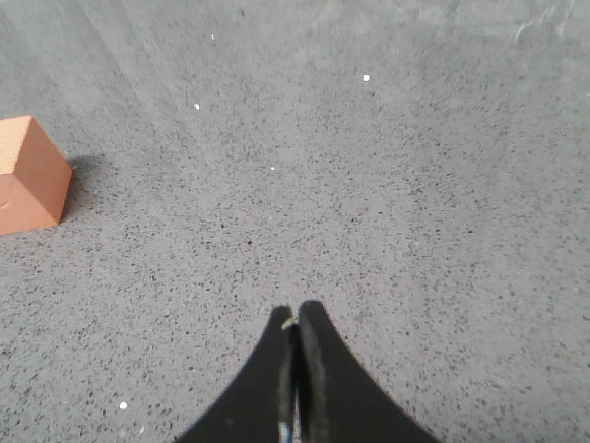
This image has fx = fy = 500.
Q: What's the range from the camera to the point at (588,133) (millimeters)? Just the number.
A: 366
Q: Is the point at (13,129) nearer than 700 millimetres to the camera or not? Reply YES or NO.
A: YES
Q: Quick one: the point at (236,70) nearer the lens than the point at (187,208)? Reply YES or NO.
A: NO
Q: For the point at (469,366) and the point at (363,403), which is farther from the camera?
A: point at (469,366)
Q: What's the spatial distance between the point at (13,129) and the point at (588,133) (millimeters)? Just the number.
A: 419
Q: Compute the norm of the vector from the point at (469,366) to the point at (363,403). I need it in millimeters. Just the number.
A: 226
